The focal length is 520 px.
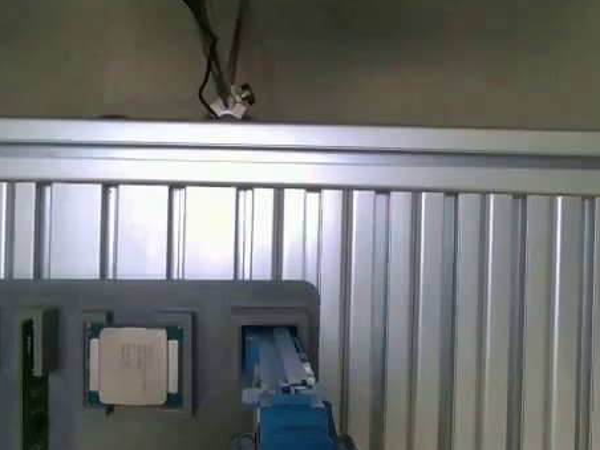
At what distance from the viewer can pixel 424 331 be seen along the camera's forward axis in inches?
12.06

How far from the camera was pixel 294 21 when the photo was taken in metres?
1.19

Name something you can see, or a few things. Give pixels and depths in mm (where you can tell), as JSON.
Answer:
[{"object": "small square silver CPU chip", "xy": [134, 364], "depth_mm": 270}, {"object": "disk", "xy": [283, 369]}]

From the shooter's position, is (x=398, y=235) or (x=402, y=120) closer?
(x=398, y=235)

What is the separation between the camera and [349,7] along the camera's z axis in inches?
47.47

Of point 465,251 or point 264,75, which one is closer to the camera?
point 465,251

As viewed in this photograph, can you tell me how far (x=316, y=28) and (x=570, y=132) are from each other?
0.96 meters

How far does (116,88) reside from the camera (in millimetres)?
1146

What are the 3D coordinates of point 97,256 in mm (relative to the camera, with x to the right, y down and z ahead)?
(-117, 18, 293)

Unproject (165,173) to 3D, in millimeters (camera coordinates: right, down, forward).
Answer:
(-78, -30, 299)

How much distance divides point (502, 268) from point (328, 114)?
0.91 metres

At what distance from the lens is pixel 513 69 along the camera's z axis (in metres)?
1.23

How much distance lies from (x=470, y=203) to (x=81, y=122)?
0.759ft

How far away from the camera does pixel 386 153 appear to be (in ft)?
1.03

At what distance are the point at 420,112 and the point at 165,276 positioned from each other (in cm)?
101.0

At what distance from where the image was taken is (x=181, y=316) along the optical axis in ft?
0.93

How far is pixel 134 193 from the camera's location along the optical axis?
0.976ft

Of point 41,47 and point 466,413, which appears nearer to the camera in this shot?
point 466,413
